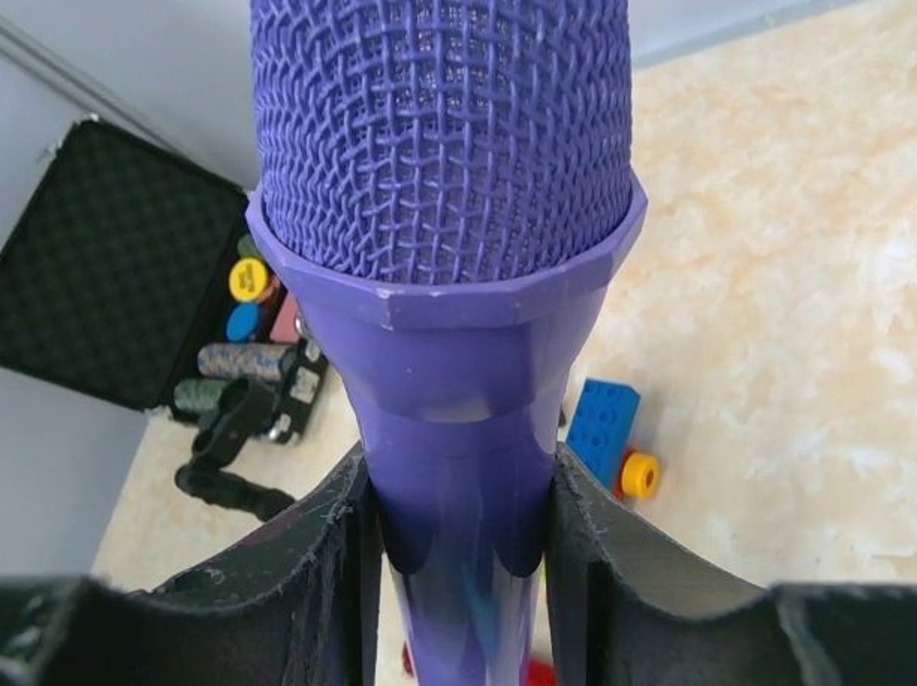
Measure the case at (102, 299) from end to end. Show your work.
Physical span: about 30.0 cm
Opposite edges: (72, 389), (156, 146)
Apparent span = sqrt((156 - 72)^2 + (389 - 146)^2) = 257 px
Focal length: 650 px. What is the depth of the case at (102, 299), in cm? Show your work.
Depth = focal length * physical span / apparent span = 650 * 30.0 / 257 = 75.9 cm
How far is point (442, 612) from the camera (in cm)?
12.9
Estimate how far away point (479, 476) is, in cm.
10.0
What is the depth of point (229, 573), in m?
0.074
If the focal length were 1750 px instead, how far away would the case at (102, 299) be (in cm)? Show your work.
Depth = focal length * physical span / apparent span = 1750 * 30.0 / 257 = 204.3 cm
